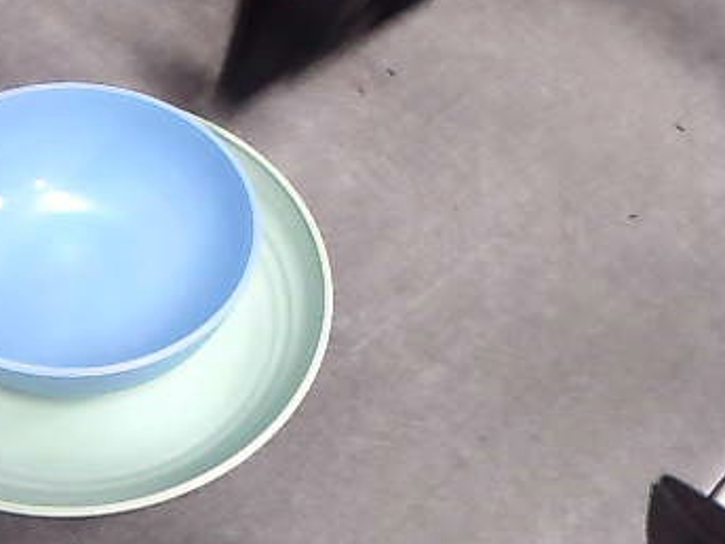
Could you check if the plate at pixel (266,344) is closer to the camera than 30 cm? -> no
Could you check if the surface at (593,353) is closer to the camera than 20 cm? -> no
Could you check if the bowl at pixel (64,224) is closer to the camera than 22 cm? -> no
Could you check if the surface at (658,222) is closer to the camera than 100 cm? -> yes
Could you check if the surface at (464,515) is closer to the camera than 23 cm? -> no
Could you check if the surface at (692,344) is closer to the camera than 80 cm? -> yes
